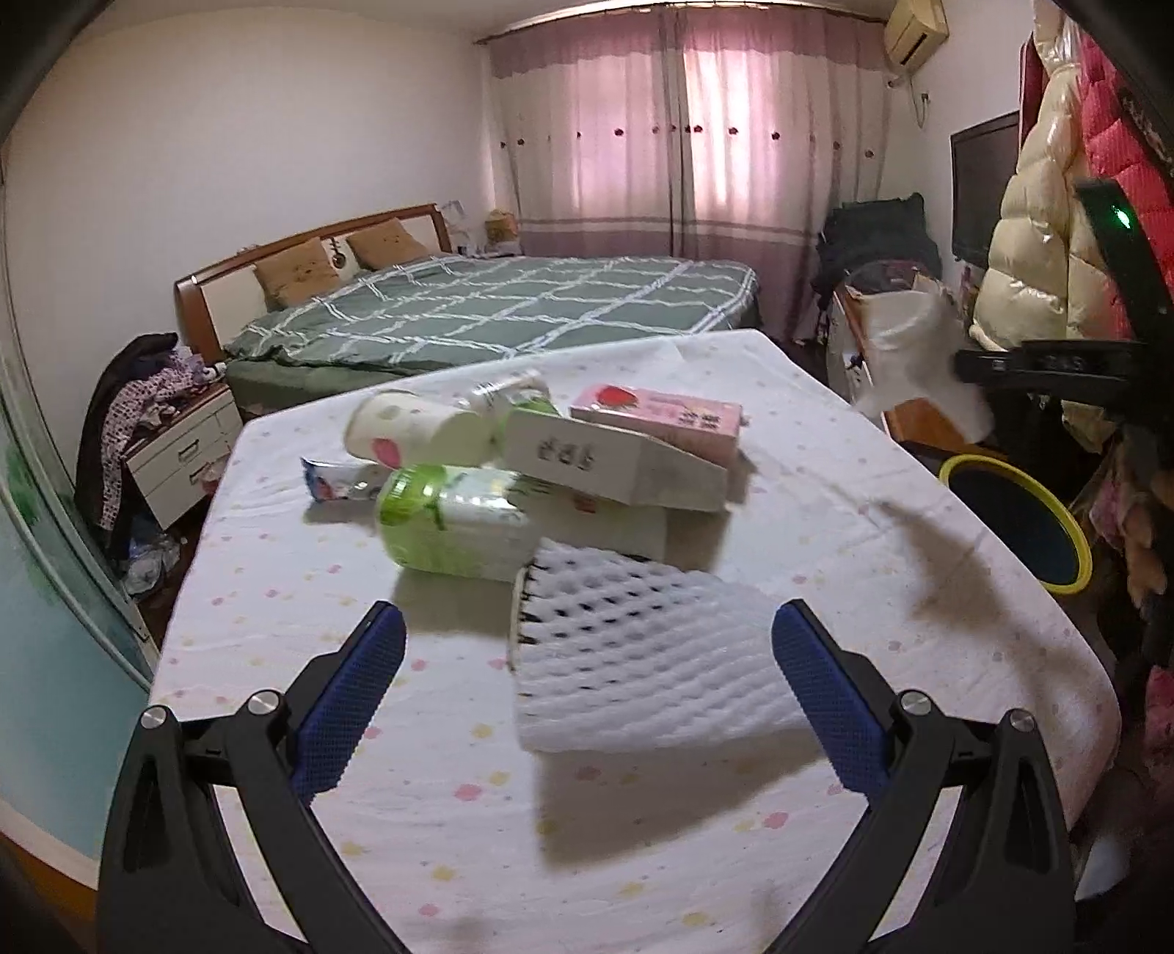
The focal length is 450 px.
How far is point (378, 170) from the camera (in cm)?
216.7
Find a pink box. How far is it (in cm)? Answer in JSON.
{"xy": [661, 417], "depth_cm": 31.2}
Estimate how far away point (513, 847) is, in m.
0.132
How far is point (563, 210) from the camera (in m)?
2.920
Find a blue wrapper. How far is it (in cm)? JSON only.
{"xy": [339, 480], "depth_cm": 30.0}
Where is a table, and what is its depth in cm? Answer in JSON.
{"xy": [844, 497], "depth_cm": 29.1}
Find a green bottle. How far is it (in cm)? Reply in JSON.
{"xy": [455, 522], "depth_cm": 21.7}
